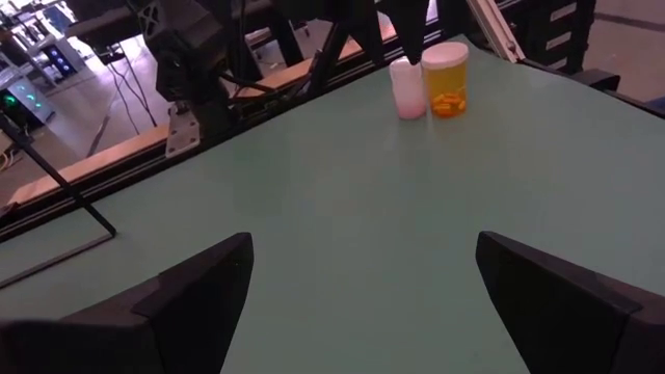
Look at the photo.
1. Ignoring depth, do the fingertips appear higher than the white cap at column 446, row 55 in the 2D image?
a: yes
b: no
b: no
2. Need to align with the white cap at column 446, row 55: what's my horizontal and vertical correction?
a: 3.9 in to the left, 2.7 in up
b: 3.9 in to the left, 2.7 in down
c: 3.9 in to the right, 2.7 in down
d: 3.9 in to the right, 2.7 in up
d: 3.9 in to the right, 2.7 in up
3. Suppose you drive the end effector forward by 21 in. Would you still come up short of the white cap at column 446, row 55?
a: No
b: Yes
a: No
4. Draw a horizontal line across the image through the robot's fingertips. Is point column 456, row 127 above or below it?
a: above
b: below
a: above
